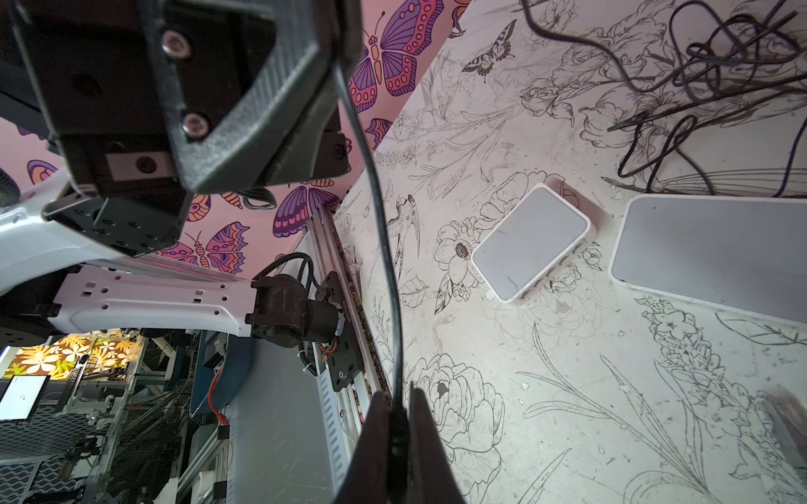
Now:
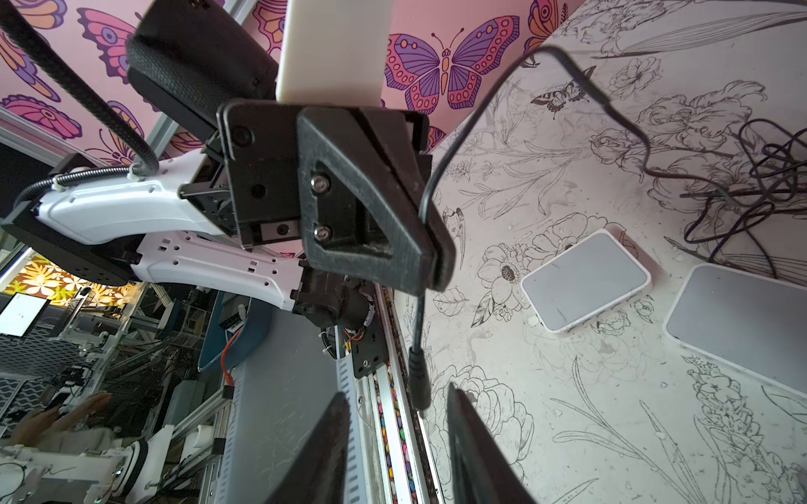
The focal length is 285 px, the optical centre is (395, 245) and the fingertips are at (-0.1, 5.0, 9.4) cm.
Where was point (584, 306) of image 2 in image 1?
[533, 267]
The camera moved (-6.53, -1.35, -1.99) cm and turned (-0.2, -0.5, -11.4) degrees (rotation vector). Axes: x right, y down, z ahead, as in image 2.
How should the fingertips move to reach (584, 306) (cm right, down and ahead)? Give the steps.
In image 1: (533, 267)
Lens distortion: small
With the camera's turn undone = (533, 267) rotated by (0.2, 0.5, 11.4) degrees = (529, 293)
Shift in x = 529 - 584 = -55 px
Pixels from centre = 529 - 395 = 134 px
Depth = (focal length * move right - pixels from centre * move ahead) / shift = (285 * (-6.53) - 134 * (-1.99)) / (-55) = (-1861.05 - (-266.66)) / (-55) = -1594.39 / (-55) = 29.0 cm
Right of the camera ≈ 19.3 cm
Down from the camera ≈ 5.9 cm
Offset = (right, down, depth) - fingertips = (19.3, 5.9, 29.0) - (-0.1, 5.0, 9.4) = (19.4, 0.9, 19.6) cm
Between the fingers? no
